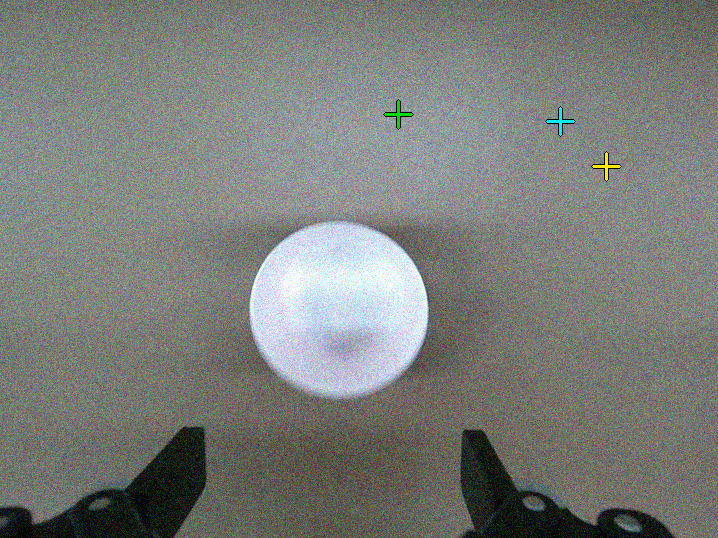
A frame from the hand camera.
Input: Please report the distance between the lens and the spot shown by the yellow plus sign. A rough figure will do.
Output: The spot shown by the yellow plus sign sits about 313mm away.
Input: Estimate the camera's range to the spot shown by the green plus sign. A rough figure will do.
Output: I'd say 311mm.
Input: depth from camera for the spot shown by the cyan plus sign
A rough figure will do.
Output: I'd estimate 307mm.
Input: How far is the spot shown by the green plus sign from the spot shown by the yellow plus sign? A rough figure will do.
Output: Roughly 155mm in a straight line.
